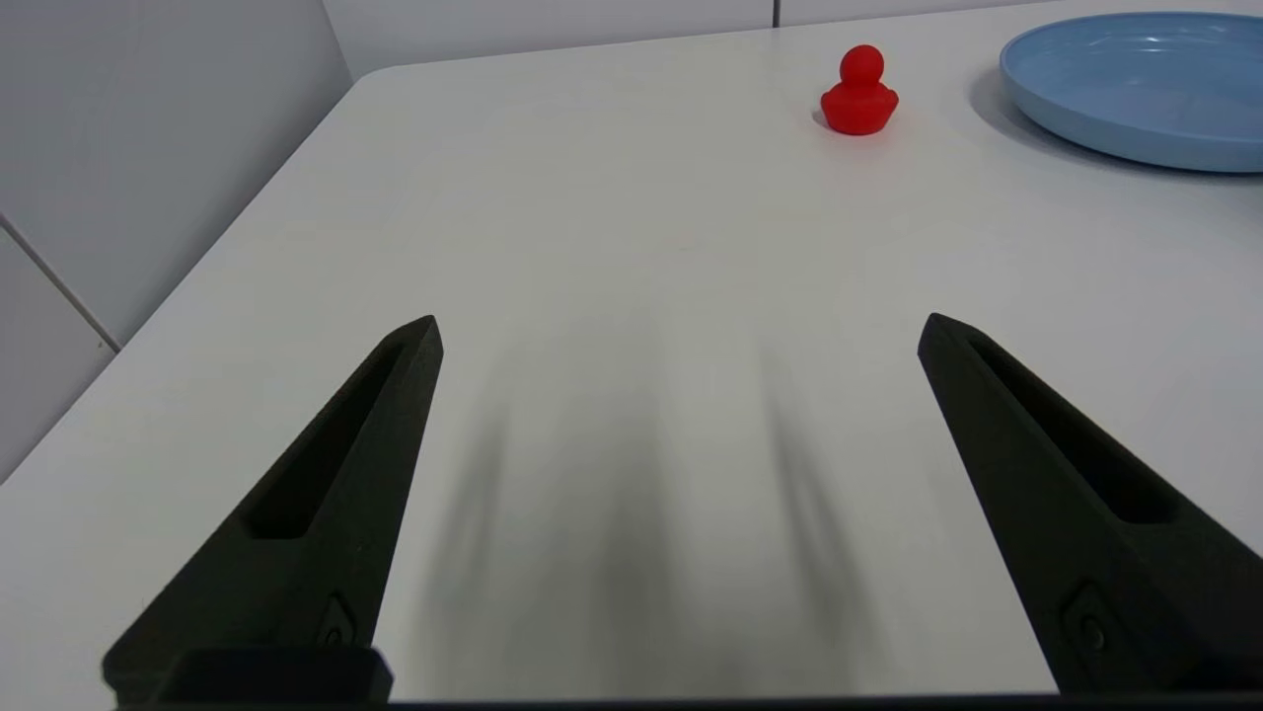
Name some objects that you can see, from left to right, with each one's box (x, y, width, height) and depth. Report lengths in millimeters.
1. red toy: [821, 44, 78, 91]; 377 mm
2. blue plate: [1001, 13, 262, 160]; 389 mm

